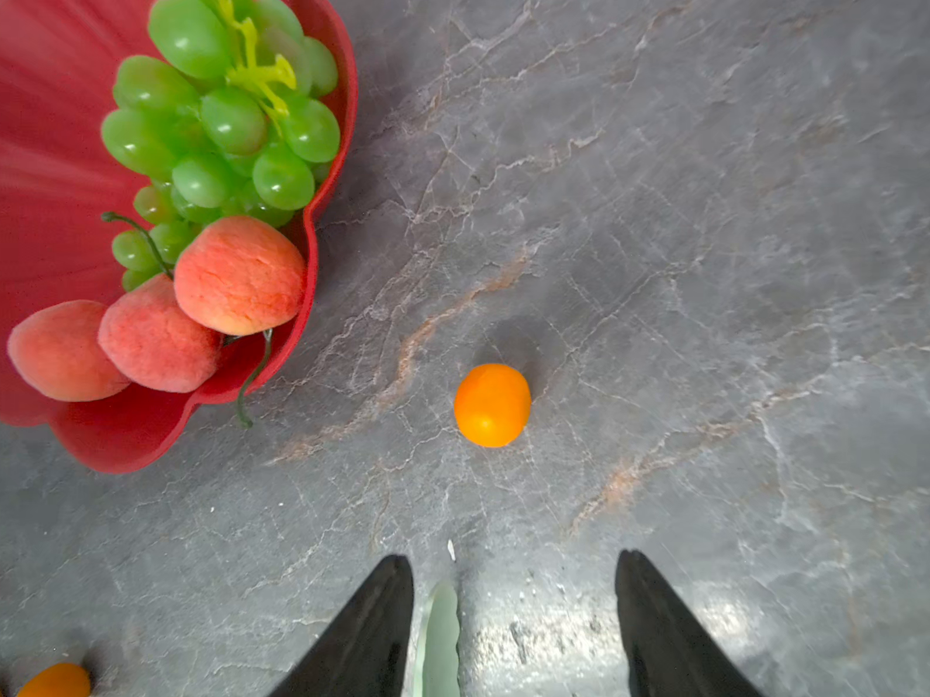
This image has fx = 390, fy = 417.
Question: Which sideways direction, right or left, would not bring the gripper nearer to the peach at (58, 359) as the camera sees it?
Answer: Right

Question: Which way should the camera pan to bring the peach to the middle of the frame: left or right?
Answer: Left

